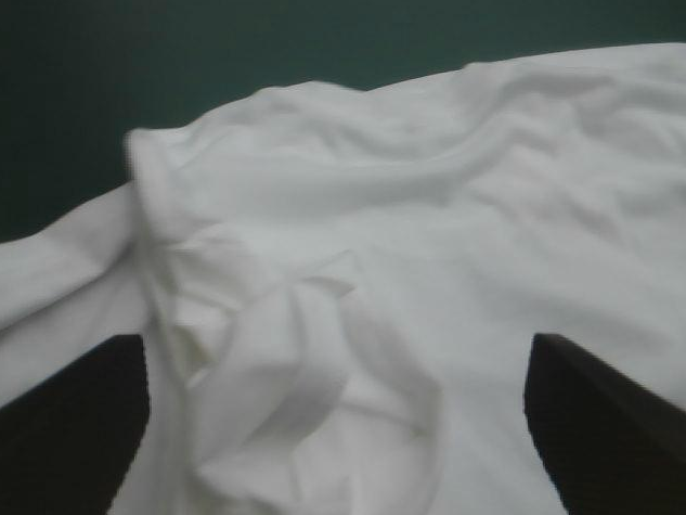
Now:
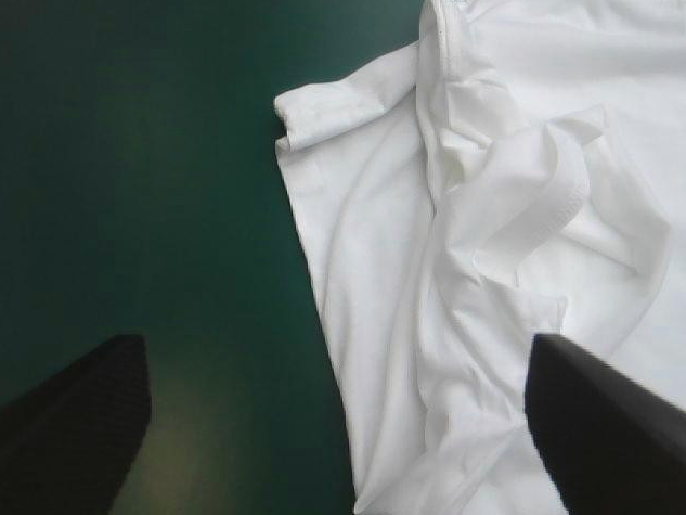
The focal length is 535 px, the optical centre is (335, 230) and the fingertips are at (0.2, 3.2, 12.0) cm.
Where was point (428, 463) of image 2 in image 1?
out of view
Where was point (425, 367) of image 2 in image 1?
out of view
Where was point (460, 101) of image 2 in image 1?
[187, 264]
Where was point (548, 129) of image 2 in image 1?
[296, 293]
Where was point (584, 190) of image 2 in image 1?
[344, 369]
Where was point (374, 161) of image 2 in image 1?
[96, 336]
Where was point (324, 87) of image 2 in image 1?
[11, 247]
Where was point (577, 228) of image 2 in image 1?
[350, 392]
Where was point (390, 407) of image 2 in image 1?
out of view
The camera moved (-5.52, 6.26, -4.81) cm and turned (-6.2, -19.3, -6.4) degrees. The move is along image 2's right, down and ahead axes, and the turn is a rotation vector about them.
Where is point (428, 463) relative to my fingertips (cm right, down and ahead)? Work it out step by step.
In image 1: out of view, so can't triangulate
Estimated depth ~ 25.6 cm
Right of the camera = (x - centre x) * depth / focal length = (428 - 335) * 25.6 / 535 = 4.5 cm
Down from the camera = (y - centre y) * depth / focal length = (463 - 230) * 25.6 / 535 = 11.1 cm
From the fingertips = (right, down, depth) - fingertips = (4.5, 11.1, 25.6) - (0.2, 3.2, 12.0) = (4.3, 7.9, 13.6) cm
Between the fingers? no
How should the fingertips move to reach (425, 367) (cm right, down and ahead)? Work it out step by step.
In image 1: out of view, so can't triangulate
Estimated depth ~ 28.0 cm
Right of the camera = (x - centre x) * depth / focal length = (425 - 335) * 28.0 / 535 = 4.7 cm
Down from the camera = (y - centre y) * depth / focal length = (367 - 230) * 28.0 / 535 = 7.2 cm
From the fingertips = (right, down, depth) - fingertips = (4.7, 7.2, 28.0) - (0.2, 3.2, 12.0) = (4.5, 4.0, 16.0) cm
Between the fingers? no
